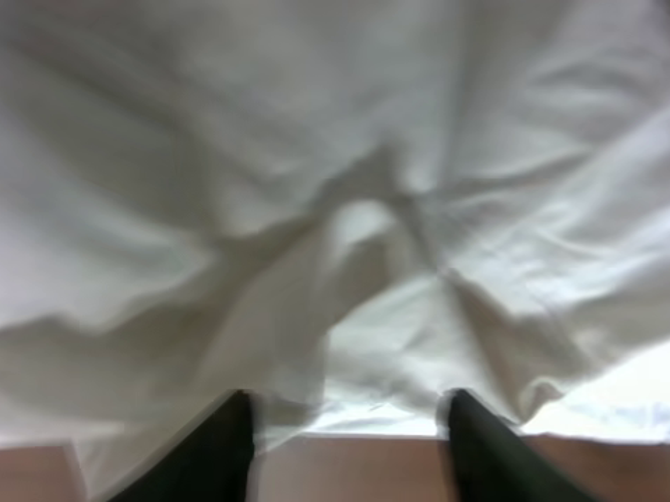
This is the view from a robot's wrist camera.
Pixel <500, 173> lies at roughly 110 millimetres from the camera.
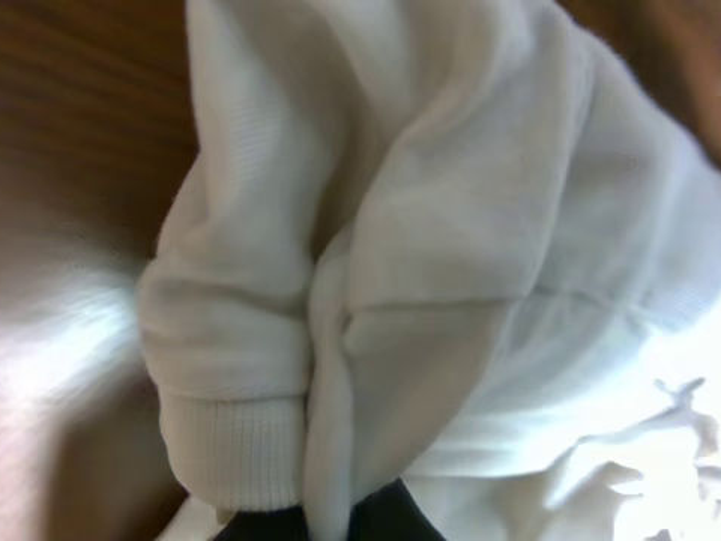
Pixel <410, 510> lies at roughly 60 millimetres from the camera.
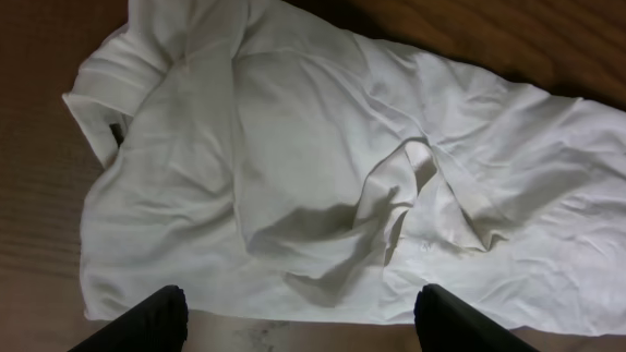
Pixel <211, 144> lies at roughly 178 millimetres from the camera.
